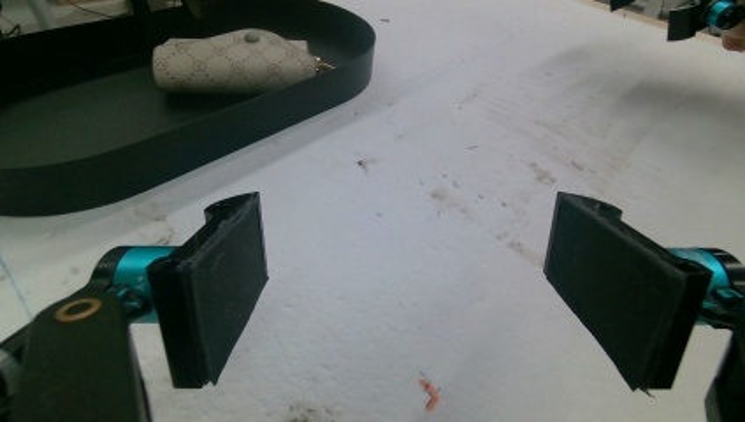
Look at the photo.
If you start at the beige patterned key pouch and move toward the black tray at pixel <102, 136> in the picture, do you go down or up? Answer in JSON. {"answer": "down"}
In terms of the image's left and right, which way does the beige patterned key pouch go to reach the black tray at pixel <102, 136>? Answer in JSON. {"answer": "left"}
